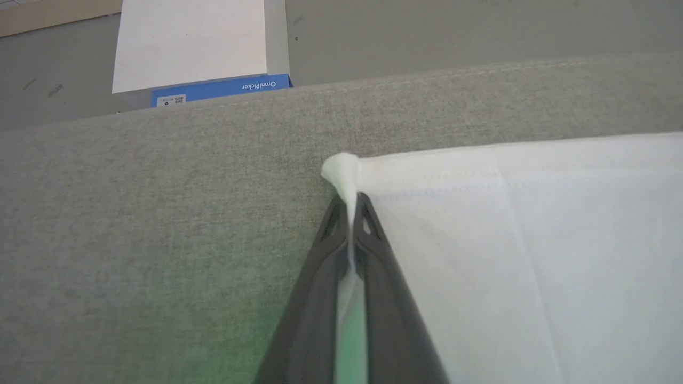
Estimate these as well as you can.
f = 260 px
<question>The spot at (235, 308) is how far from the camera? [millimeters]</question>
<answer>83 mm</answer>
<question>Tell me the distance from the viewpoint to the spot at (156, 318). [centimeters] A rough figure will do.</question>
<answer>8 cm</answer>
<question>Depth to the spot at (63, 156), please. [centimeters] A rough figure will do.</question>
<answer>11 cm</answer>
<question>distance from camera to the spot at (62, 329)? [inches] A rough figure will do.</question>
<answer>3 in</answer>
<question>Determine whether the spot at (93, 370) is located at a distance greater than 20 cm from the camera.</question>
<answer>no</answer>
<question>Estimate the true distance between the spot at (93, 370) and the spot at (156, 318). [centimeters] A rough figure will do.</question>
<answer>3 cm</answer>
